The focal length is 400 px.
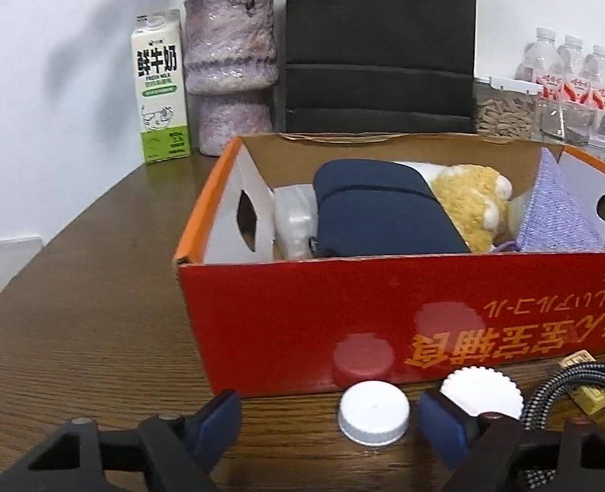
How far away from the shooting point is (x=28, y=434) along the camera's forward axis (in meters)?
0.15

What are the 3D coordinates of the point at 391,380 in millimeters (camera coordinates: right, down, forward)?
(39, 59, 170)

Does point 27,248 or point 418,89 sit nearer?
point 418,89

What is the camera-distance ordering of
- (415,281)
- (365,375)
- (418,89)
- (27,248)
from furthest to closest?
(27,248) → (418,89) → (365,375) → (415,281)

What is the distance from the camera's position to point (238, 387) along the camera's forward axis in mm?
168

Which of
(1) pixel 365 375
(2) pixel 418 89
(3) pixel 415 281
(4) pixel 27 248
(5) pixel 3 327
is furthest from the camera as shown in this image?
(4) pixel 27 248

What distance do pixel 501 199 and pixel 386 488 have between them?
0.21 metres

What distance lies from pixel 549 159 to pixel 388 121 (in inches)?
11.68

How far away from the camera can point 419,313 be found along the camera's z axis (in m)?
0.15

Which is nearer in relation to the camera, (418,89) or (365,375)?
(365,375)

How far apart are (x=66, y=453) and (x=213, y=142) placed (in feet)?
1.75

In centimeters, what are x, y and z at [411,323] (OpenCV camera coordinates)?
(4.3, 3.0, 15.3)

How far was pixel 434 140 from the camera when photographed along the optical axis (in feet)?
1.14

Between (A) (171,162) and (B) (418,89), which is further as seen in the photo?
(A) (171,162)

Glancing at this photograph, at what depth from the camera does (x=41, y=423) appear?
159 millimetres

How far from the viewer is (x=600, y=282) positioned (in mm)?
148

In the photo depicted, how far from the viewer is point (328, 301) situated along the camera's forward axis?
5.72 inches

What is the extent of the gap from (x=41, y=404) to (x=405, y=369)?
0.19m

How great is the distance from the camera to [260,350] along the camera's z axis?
0.516 ft

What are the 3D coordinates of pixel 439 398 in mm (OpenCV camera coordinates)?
(44, 49, 118)

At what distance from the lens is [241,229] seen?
0.753 ft

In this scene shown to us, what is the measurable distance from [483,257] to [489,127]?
1.554 ft

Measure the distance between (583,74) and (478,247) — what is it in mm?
565
